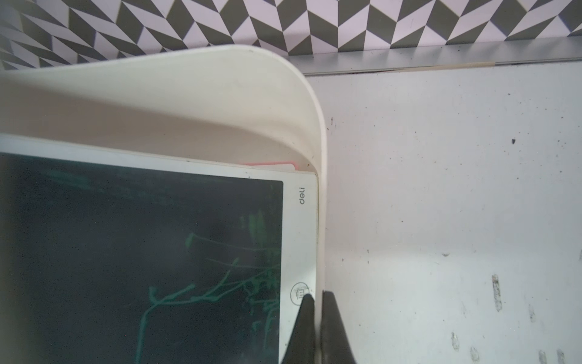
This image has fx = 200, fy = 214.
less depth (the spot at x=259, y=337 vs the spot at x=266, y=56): spot at x=266, y=56
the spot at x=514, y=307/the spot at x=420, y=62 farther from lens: spot at x=420, y=62
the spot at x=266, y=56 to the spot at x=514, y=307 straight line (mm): 217
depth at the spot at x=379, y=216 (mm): 164
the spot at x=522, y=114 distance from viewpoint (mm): 171
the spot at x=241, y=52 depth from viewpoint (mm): 90
